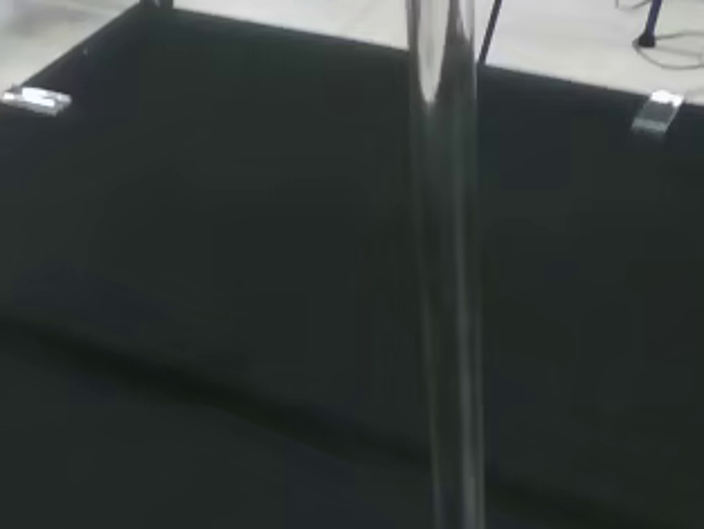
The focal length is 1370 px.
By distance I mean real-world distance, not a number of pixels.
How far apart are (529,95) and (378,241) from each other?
173 millimetres

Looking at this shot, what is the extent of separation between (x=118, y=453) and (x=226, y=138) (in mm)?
254

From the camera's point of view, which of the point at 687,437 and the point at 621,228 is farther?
the point at 621,228

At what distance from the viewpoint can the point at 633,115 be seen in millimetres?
768

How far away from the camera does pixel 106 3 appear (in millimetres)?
2631

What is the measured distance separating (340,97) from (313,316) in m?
0.21

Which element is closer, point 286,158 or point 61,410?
point 61,410

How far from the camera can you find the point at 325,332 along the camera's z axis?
60.4 centimetres

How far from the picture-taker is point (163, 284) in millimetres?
632

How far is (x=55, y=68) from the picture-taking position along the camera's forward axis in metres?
0.82

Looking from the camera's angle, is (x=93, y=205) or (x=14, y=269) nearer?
(x=14, y=269)

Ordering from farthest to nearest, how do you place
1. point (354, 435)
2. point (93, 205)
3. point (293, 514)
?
point (93, 205), point (354, 435), point (293, 514)

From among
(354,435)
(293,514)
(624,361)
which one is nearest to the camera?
(293,514)

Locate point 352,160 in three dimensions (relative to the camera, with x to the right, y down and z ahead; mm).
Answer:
(0, -55, 725)

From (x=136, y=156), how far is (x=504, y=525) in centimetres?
31.6

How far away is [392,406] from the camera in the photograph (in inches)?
22.20

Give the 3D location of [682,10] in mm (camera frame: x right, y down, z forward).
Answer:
(599, -466, 2581)

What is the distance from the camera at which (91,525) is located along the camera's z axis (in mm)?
505

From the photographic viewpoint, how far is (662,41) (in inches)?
97.49

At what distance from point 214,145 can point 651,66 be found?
5.826 feet

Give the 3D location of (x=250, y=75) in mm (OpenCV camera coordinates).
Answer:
(-60, -112, 808)

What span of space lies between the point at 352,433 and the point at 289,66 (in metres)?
0.33

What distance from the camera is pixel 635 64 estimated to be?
2.40 metres
